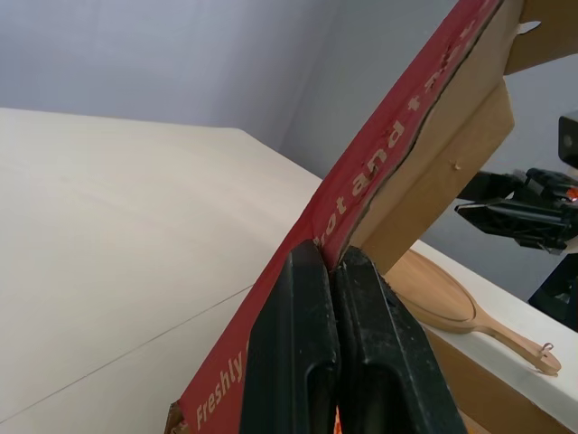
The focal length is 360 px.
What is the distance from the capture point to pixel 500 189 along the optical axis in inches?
11.56

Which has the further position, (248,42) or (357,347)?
(248,42)

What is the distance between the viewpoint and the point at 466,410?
0.967 ft

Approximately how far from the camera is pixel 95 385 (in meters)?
0.199

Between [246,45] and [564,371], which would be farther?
[246,45]

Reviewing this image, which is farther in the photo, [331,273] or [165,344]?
[165,344]

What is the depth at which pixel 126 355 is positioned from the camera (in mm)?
223

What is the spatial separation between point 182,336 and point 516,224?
268 millimetres

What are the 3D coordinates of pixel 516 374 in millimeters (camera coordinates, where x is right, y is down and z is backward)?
(258, 177, -397)

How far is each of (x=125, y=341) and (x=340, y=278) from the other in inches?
8.30

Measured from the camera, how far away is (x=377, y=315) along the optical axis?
0.065 meters

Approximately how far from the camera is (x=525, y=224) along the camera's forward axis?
27.2 cm

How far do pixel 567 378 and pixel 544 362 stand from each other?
4.7 centimetres

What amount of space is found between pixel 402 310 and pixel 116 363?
0.209 metres

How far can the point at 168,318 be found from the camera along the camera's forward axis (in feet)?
0.868

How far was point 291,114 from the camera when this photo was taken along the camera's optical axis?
92.5 centimetres

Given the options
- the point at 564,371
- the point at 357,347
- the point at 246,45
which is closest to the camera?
the point at 357,347

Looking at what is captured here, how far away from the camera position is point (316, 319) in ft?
0.202

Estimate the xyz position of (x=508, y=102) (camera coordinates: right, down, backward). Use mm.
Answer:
(101, -54, -161)

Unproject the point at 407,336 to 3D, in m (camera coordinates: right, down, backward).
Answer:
(0.021, 0.021, -0.062)

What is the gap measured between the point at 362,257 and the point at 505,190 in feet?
0.895

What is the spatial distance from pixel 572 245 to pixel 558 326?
460 millimetres

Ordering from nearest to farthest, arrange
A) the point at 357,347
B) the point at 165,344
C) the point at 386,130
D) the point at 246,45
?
1. the point at 357,347
2. the point at 386,130
3. the point at 165,344
4. the point at 246,45
